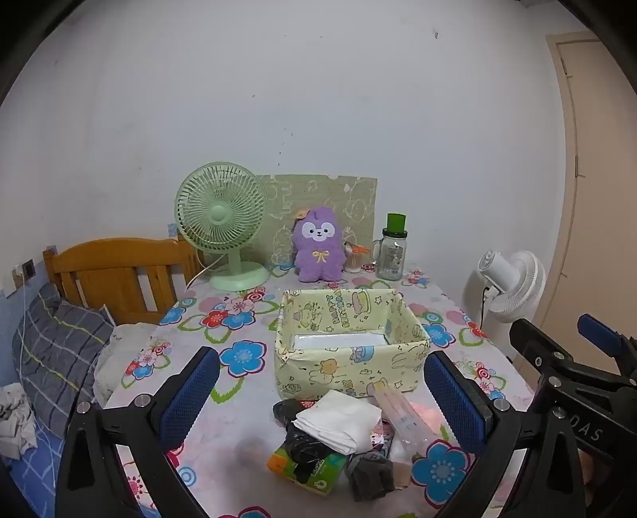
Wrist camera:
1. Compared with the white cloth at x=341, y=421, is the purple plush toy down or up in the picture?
Up
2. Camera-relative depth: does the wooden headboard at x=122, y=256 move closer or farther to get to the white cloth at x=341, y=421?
Closer
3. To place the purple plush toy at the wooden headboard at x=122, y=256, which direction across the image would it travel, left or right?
Left
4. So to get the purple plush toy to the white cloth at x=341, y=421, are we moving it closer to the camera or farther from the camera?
Closer
